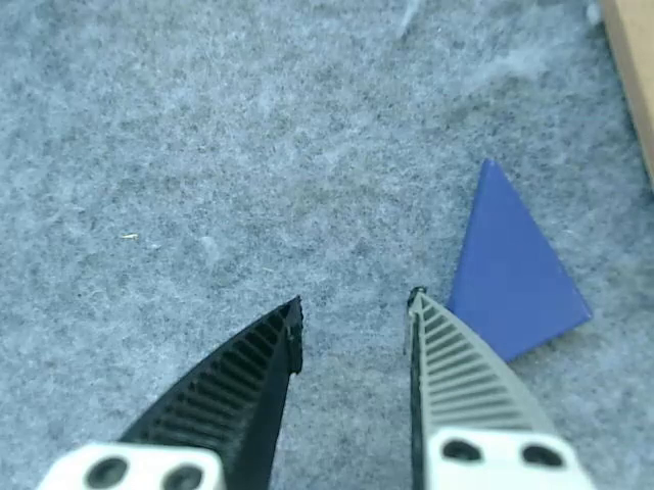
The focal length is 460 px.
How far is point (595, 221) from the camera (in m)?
0.118
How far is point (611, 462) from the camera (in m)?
0.129
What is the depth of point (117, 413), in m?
0.153
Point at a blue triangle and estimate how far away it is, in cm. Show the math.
Position in the image: (516, 296)
Edge pixels: (450, 294), (543, 236)
Size in the image = √((543 - 450)² + (294 - 236)²) = 110 px
Real size ≈ 2.6 cm
Depth = focal length × real size / size in the image = 460 × 2.6 / 110 = 10.9 cm
